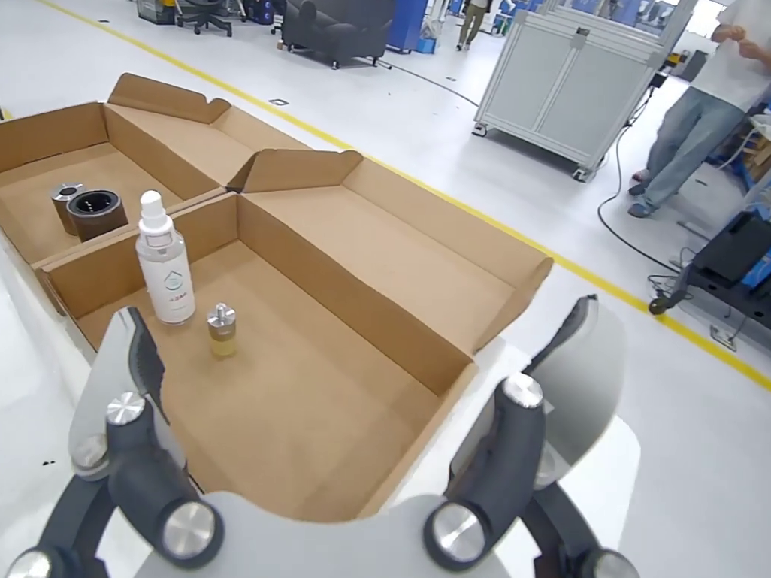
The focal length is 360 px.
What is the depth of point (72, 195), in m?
0.399
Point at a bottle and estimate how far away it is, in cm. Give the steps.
Pixel: (160, 248)
Endpoints: (139, 263), (186, 251)
Size in pixels = √((186 - 139)² + (263 - 251)²) = 49 px
Actual size ≈ 4.0 cm
Distance = focal length × actual size / size in pixels = 360 × 4.0 / 49 = 29.4 cm
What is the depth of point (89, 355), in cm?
32.4
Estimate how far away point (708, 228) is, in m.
2.031
